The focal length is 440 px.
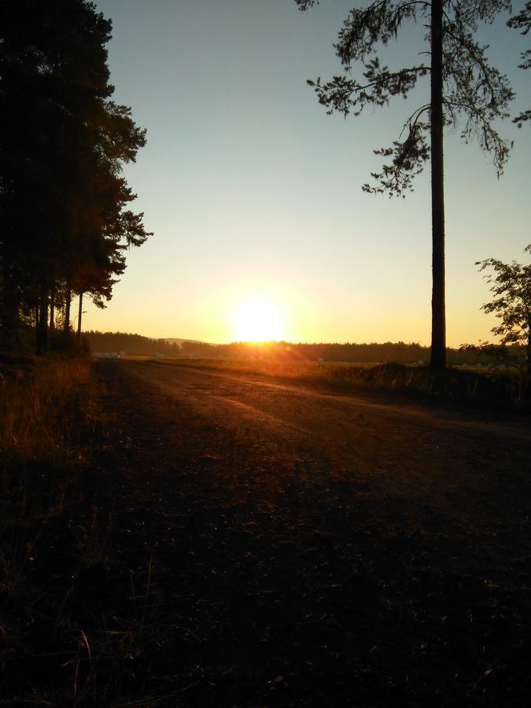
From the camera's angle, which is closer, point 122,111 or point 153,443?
point 153,443

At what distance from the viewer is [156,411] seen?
709cm

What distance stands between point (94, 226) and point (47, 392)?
23.9 feet

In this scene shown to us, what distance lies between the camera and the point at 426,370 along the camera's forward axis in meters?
12.4

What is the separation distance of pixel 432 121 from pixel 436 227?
3.39 meters

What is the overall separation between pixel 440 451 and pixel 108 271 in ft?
82.7

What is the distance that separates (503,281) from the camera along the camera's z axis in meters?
12.3

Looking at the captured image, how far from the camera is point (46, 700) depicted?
1400mm

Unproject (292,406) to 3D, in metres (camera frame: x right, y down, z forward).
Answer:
(0.47, 0.92, 7.77)

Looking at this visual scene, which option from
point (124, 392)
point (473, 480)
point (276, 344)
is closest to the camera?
point (473, 480)

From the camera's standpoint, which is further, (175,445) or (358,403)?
(358,403)

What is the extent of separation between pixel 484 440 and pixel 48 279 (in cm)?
1285

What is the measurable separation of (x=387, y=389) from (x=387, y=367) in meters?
1.62

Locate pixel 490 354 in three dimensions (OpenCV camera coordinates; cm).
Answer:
(619, 1, 1219)

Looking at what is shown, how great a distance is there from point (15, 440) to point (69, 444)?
1.88 ft

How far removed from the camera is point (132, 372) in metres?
20.5

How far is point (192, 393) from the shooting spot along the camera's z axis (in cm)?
995

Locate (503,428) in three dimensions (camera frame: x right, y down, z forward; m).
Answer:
(3.38, 1.06, 6.31)

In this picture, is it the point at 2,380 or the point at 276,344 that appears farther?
the point at 276,344

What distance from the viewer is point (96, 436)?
16.4 ft

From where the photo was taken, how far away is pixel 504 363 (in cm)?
1247

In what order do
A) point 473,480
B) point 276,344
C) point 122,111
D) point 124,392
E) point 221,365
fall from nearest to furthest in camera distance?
point 473,480, point 124,392, point 122,111, point 221,365, point 276,344

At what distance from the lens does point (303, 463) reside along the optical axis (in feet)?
13.3
